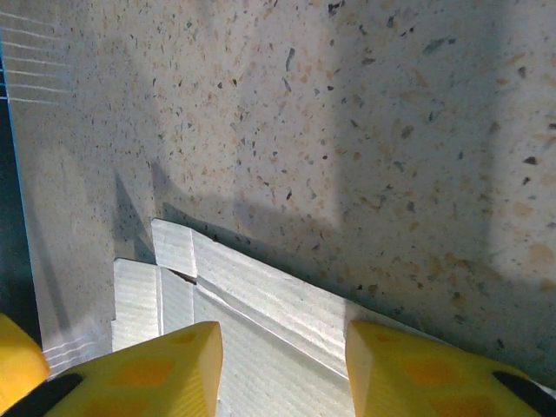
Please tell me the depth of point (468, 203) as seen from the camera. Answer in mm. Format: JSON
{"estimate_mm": 71}
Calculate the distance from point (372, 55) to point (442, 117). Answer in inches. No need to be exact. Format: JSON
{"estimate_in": 1}
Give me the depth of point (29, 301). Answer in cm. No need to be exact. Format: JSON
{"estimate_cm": 56}
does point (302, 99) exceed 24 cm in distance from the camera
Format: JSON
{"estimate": false}
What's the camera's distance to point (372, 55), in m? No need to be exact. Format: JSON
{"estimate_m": 0.08}
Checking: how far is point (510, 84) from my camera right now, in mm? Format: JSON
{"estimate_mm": 63}
